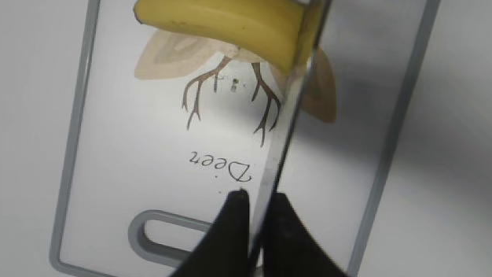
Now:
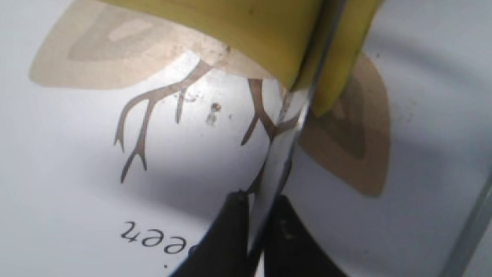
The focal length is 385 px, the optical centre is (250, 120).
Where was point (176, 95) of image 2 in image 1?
[213, 76]
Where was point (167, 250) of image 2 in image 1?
[216, 167]
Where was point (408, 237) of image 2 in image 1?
[355, 146]
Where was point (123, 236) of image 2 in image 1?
[190, 161]
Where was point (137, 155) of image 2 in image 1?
[194, 113]
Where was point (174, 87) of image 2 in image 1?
[212, 72]
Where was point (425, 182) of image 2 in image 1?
[360, 112]
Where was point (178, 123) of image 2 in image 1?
[215, 92]
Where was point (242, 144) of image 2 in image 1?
[252, 100]
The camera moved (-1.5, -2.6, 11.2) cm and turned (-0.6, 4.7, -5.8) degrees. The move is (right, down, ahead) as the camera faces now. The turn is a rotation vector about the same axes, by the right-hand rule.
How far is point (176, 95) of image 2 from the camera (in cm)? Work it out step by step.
Match in image 1: (213, 76)
Lens distortion: small
With the camera's turn undone = (213, 76) rotated by (0.6, -4.7, 5.8) degrees = (186, 66)
Parallax in y = 66 - 95 = -29 px
Pixels from centre = 66 - 120 = -54 px
Depth = (focal length * move down - pixels from centre * move ahead) / parallax = (385 * (-2.6) - (-54) * 11.2) / (-29) = (-1001 - (-604.8)) / (-29) = -396.2 / (-29) = 13.7 cm
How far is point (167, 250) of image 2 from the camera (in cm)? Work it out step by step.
Match in image 1: (216, 167)
Lens distortion: small
With the camera's turn undone = (216, 167) rotated by (0.6, -4.7, 5.8) degrees = (180, 158)
Parallax in y = 158 - 250 = -92 px
Pixels from centre = 158 - 120 = 38 px
Depth = (focal length * move down - pixels from centre * move ahead) / parallax = (385 * (-2.6) - 38 * 11.2) / (-92) = (-1001 - 425.6) / (-92) = -1426.6 / (-92) = 15.5 cm
